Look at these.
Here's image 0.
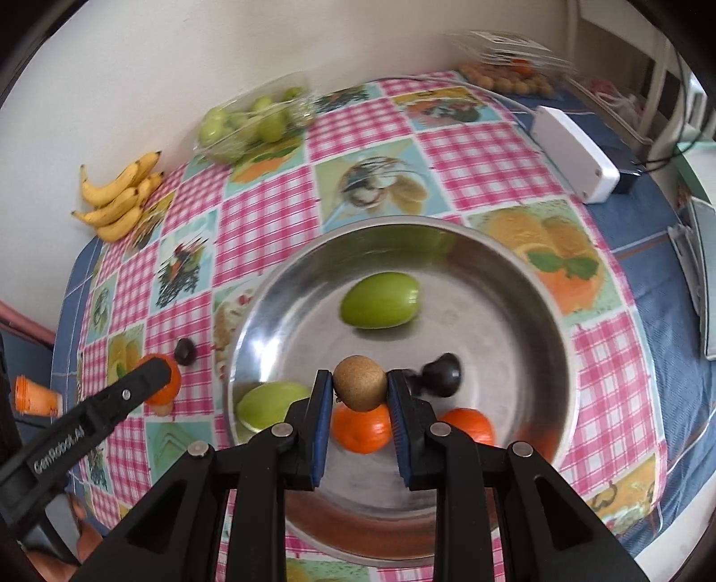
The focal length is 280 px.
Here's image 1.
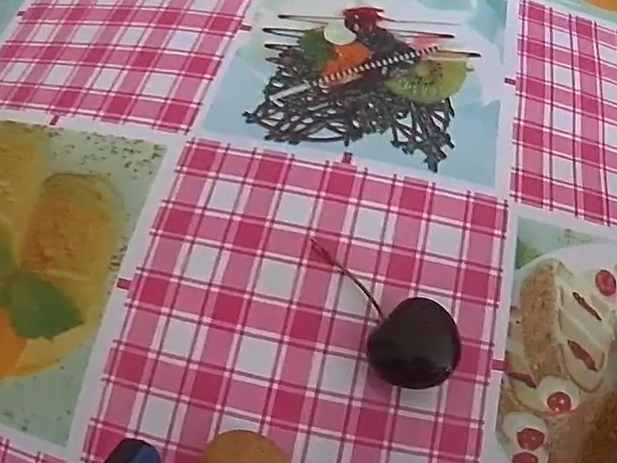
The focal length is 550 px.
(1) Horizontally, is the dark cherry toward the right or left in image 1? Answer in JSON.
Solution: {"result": "right"}
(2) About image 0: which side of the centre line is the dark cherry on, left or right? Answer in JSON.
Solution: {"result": "left"}
